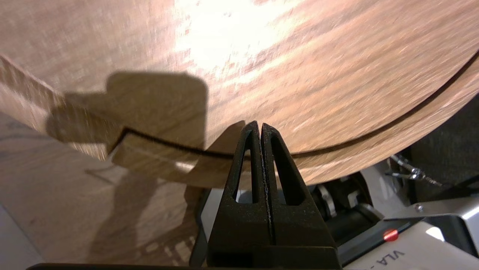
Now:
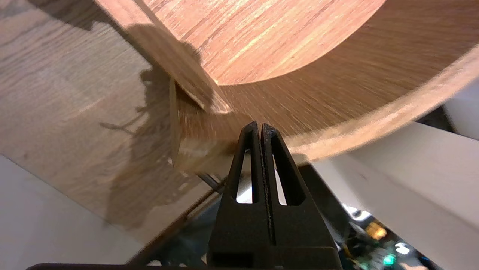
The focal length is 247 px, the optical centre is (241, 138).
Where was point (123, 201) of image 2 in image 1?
out of view
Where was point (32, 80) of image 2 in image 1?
[72, 156]
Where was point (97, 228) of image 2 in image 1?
out of view
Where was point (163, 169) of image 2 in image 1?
[159, 256]
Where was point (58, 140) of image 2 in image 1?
[70, 211]
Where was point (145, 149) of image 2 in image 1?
[148, 233]
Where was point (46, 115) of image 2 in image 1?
[70, 187]
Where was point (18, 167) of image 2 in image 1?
[19, 231]
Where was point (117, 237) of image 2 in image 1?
out of view
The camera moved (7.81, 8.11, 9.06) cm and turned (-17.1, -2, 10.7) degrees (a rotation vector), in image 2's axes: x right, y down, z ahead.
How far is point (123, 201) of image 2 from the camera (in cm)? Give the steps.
In image 1: out of view, so can't triangulate
Estimated depth ≈ 91.5 cm
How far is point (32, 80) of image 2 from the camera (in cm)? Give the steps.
In image 1: (72, 156)
Lens distortion: small
Without the rotation = (72, 156) rotated by (17.1, 2, -10.7) degrees = (83, 112)
Shift in x = 83 − 32 = 51 px
Pixels from centre = 83 − 241 = -158 px
Depth = (focal length × move right − pixels from centre × move ahead) ÷ shift = (247 × 7.81 − (-158) × 9.06) ÷ 51 = (1929.07 − (-1431.48)) ÷ 51 = 3360.55 ÷ 51 = 65.9 cm
